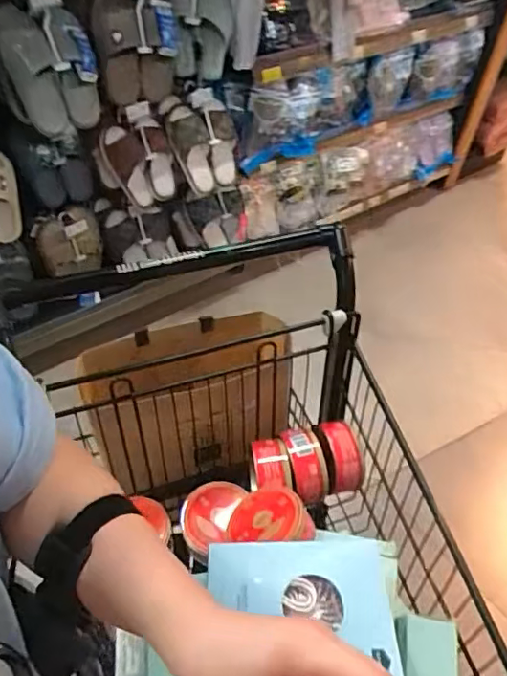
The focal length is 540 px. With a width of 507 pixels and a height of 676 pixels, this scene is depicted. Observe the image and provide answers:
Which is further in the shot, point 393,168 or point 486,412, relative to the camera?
point 393,168

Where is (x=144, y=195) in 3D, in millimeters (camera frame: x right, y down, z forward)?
(-362, -475, 1788)

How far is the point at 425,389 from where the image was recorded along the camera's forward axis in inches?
86.37

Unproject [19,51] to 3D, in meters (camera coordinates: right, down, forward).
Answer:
(-0.594, -0.728, 1.356)

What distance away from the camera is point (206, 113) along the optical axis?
1.781 metres

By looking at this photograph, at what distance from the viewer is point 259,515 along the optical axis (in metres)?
0.696

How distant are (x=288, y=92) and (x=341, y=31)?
0.310 m

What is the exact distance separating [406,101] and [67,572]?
8.148 feet

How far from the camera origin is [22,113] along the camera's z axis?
4.893 feet

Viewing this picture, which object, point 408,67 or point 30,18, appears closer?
point 30,18

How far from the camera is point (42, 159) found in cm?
167.1

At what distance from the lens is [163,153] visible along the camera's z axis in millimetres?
1732

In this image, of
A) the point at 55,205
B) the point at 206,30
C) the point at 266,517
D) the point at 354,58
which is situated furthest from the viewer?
the point at 354,58

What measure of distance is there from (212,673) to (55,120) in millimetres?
1476

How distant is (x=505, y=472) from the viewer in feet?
6.220

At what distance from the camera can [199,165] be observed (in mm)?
1778

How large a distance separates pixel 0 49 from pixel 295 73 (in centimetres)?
92.3

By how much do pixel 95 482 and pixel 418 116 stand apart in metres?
2.706

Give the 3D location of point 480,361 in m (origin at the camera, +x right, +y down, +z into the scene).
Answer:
(0.925, 0.098, 2.202)

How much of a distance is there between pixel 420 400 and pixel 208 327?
153.3cm

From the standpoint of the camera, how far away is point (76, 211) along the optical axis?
190.5 centimetres

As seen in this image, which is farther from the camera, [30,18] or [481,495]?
[481,495]

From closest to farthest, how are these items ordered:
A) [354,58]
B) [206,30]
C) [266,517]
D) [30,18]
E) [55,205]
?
[266,517] → [30,18] → [206,30] → [55,205] → [354,58]
